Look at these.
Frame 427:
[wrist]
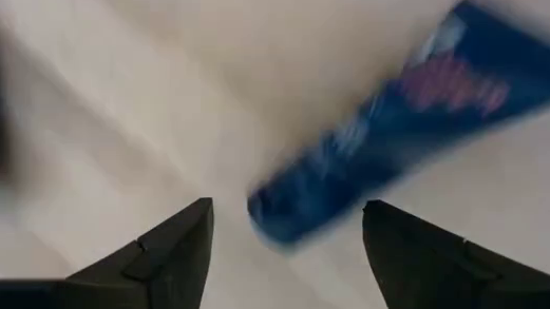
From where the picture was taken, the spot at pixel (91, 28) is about 0.14 metres away.
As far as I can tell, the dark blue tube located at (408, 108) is 0.10 metres from the camera.
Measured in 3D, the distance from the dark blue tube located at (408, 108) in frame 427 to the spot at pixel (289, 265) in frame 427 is 0.09 metres.
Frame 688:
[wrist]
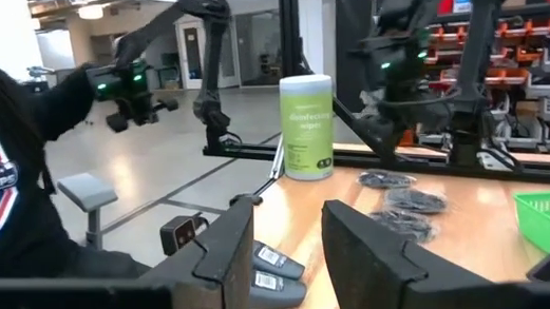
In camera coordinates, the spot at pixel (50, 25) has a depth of 4.80 metres.
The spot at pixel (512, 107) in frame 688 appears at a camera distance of 2.07 metres.
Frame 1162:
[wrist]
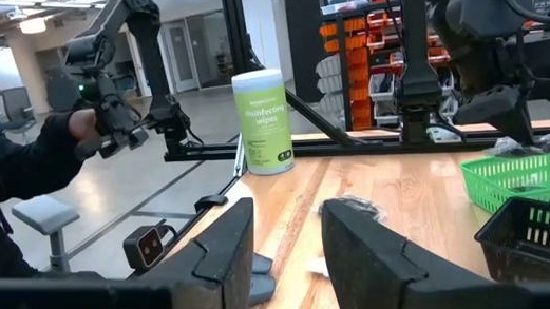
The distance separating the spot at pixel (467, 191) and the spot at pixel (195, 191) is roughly 2.42 metres.
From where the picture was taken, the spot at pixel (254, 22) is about 4.93 metres away.
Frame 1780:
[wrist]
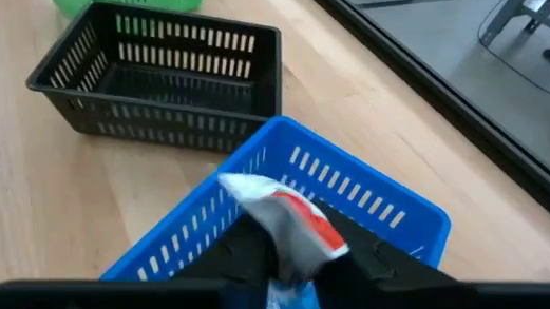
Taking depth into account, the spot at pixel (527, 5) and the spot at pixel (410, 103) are 2.73 metres apart.
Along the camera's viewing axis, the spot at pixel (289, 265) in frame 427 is 0.16 metres out.
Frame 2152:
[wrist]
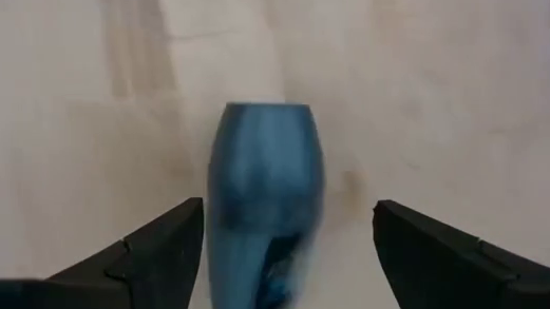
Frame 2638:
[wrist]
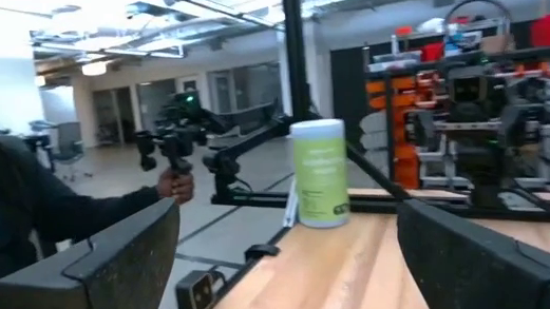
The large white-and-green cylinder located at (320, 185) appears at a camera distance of 0.67 metres.
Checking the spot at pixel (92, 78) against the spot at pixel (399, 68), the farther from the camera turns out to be the spot at pixel (92, 78).
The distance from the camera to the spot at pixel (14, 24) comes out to 4.77 metres.
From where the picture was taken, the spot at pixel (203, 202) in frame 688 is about 2.56 metres away.
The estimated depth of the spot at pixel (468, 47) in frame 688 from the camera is 0.65 metres.
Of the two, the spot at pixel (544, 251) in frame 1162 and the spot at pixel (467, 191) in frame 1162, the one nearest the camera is the spot at pixel (544, 251) in frame 1162.
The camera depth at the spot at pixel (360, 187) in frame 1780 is 0.20 metres.
